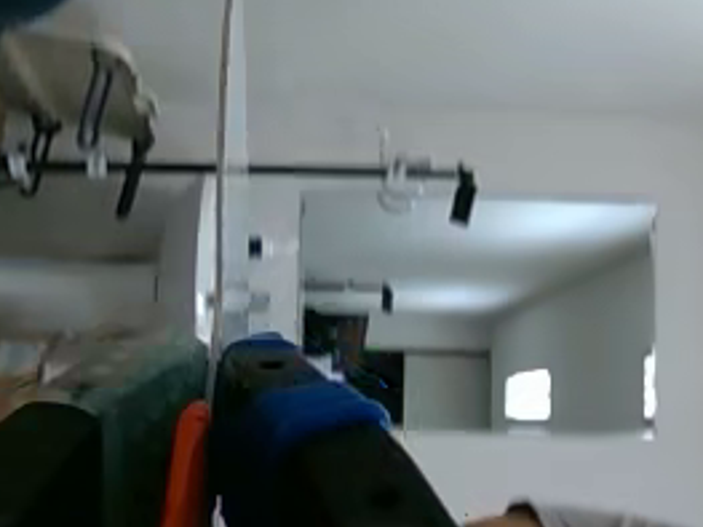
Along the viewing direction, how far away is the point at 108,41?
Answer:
Roughly 2.172 m.
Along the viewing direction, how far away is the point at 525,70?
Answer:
Roughly 2.312 m.
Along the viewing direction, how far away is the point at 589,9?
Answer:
Roughly 2.028 m.
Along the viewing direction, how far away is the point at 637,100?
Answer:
Roughly 2.438 m.
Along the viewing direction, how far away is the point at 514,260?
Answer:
Roughly 2.856 m.
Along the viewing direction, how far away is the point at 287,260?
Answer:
Roughly 2.529 m.
